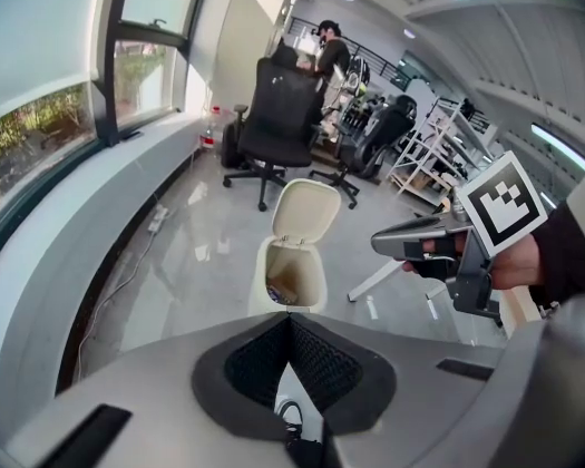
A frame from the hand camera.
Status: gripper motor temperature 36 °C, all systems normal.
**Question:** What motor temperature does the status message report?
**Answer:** 36 °C

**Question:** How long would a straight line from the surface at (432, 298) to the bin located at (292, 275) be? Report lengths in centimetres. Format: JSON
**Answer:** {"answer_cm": 141.8}

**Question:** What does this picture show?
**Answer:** A wide-angle view from a gripper in a bright indoor workspace, with an open trash can, black office chairs, a person in the background and a hand holding another gripper device.

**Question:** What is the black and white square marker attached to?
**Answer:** The hand-held gripper device on the right

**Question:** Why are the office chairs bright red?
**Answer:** They aren't red; they're black.

